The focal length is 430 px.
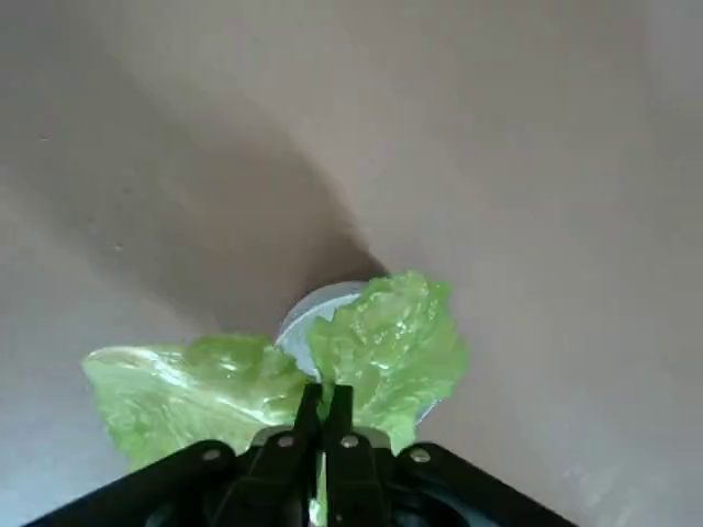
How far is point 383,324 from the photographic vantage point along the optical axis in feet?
0.532

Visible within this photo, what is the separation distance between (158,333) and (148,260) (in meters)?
0.050

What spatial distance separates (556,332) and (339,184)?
0.215m

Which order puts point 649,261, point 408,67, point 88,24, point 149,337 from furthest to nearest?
point 649,261, point 149,337, point 408,67, point 88,24

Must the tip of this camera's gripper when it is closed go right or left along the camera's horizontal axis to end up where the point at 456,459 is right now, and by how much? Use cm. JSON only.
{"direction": "right", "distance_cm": 3.3}

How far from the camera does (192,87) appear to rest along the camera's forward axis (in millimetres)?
225

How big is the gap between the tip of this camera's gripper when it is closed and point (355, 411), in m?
0.010

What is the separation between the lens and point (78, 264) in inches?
9.70

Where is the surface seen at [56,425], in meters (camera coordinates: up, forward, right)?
(-0.104, 0.281, -0.198)

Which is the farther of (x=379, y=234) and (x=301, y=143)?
(x=379, y=234)

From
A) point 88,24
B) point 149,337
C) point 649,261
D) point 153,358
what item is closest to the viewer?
point 153,358

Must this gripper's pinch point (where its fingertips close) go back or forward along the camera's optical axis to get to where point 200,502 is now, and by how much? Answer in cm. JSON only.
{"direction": "back", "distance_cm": 5.7}

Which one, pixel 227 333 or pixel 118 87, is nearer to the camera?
pixel 118 87

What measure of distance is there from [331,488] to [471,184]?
0.232 meters

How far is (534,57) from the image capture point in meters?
0.255

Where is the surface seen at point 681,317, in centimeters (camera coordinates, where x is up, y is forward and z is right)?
(-4.2, 36.4, 28.3)

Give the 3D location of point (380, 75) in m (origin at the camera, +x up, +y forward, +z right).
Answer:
(0.111, 0.242, 0.015)

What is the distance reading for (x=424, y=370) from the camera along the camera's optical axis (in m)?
0.171

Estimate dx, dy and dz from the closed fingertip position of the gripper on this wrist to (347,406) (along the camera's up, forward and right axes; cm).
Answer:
(0.8, -2.4, 0.6)

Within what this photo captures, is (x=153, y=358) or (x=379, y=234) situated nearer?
(x=153, y=358)

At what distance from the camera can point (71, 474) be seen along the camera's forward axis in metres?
0.298

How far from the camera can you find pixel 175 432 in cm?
15.6

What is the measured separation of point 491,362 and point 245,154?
9.49 inches

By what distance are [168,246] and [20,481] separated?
0.202 meters

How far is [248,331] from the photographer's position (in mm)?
285

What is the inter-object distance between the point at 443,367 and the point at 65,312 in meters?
0.226

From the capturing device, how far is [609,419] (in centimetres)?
39.5
